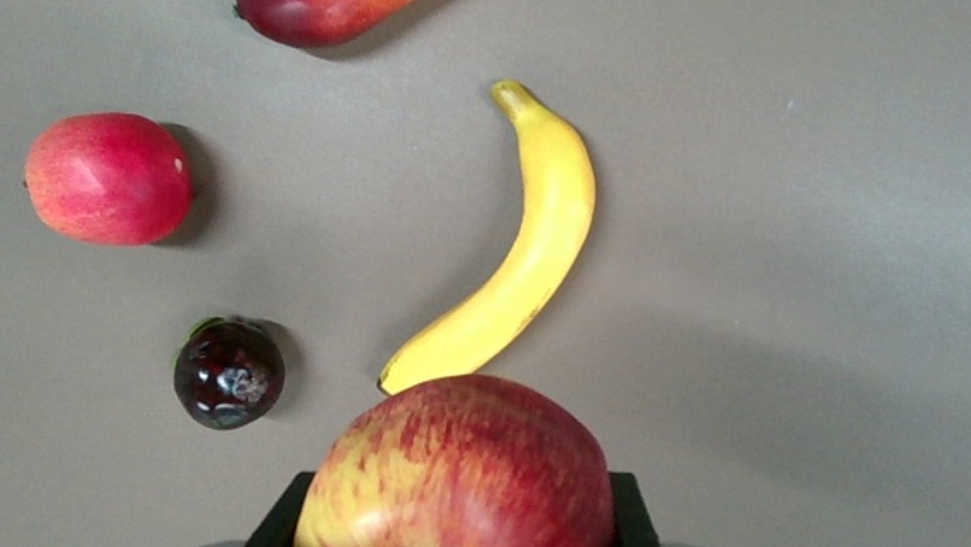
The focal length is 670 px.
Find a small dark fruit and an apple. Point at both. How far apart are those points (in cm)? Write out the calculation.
Small dark fruit: at (228, 373), depth: about 37.0 cm
Apple: at (452, 525), depth: about 12.2 cm
Difference in the image plane: about 14.5 cm
Depth difference = 37.0 - 12.2 = 24.8 cm
Total distance = sqrt(difference in the image plane^2 + depth difference^2) = sqrt(14.5^2 + 24.8^2) = 28.7 cm
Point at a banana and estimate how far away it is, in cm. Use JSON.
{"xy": [523, 240], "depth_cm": 35.7}
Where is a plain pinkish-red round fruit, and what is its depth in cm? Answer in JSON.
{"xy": [109, 180], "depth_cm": 34.3}
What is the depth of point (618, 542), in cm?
13.5
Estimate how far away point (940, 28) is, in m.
0.350
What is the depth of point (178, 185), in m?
0.368
